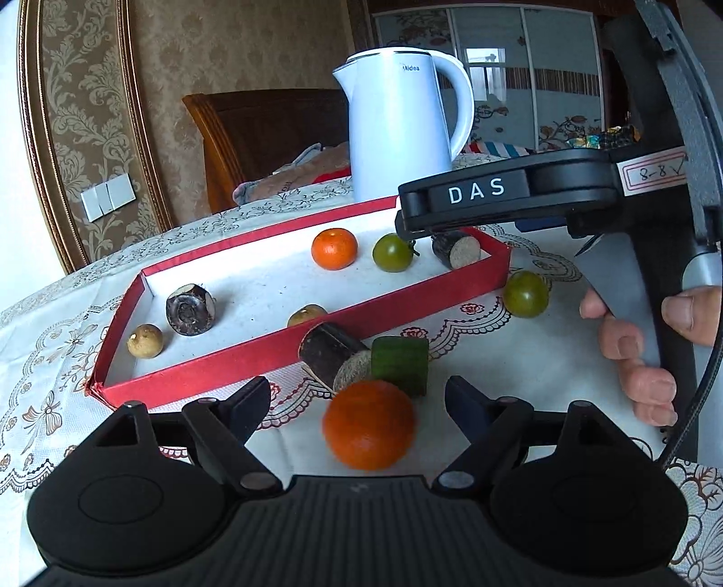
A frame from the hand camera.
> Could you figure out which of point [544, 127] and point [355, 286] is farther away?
Farther: point [544, 127]
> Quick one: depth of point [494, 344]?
About 208 mm.
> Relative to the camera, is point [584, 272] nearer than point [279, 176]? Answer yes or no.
yes
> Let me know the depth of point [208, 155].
Maybe 1068 mm.
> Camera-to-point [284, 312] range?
That's 270 mm.
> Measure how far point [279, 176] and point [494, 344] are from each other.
That's roughly 1114 mm.
